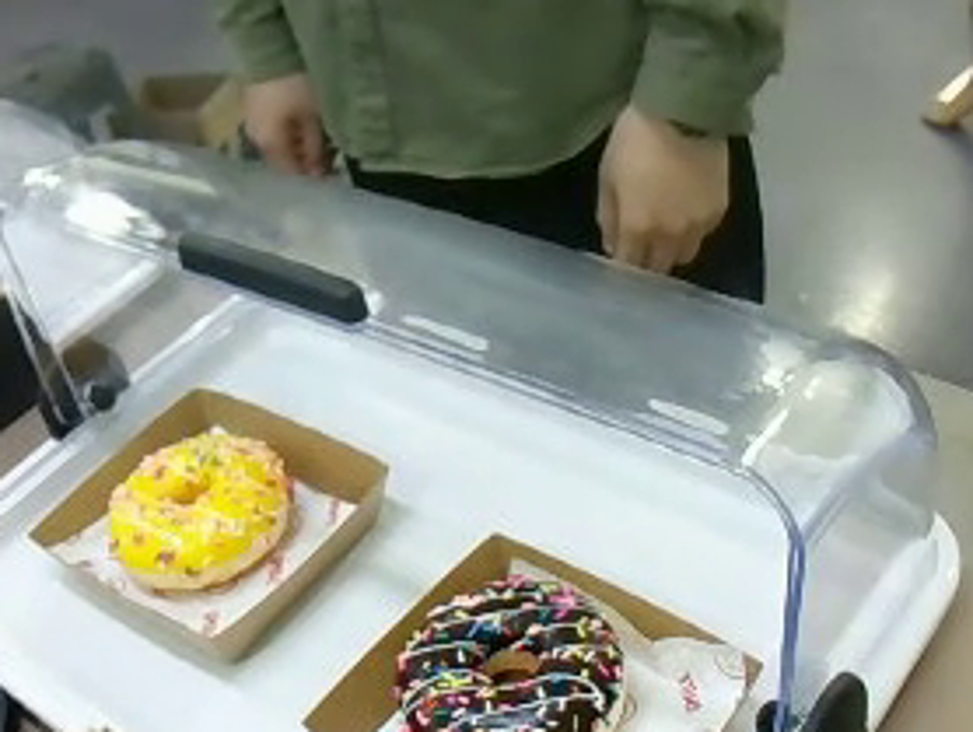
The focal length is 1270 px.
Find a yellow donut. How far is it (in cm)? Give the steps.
Pixel: (204, 509)
Opposite edges: (117, 555), (286, 470)
Apparent size = √((286 − 117)² + (555 − 470)²) = 189 px
Real size ≈ 9.4 cm
Distance = focal length × real size ÷ apparent size = 1270 × 9.4 ÷ 189 = 63.2 cm
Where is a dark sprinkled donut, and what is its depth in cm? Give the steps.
Pixel: (505, 684)
Opposite edges: (406, 717), (617, 641)
Apparent size = √((617 − 406)² + (717 − 641)²) = 224 px
Real size ≈ 9.0 cm
Distance = focal length × real size ÷ apparent size = 1270 × 9.0 ÷ 224 = 51.0 cm
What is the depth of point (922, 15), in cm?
272.7
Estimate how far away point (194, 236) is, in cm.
47.8
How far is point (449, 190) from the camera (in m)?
0.91
